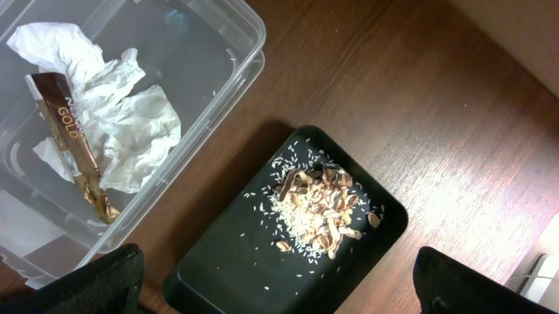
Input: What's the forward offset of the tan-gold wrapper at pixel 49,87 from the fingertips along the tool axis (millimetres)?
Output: 207 millimetres
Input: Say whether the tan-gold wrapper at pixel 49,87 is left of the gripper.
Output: yep
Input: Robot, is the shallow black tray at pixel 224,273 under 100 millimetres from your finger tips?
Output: nope
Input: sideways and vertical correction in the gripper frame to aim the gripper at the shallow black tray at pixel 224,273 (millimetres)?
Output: left 70 millimetres; down 221 millimetres
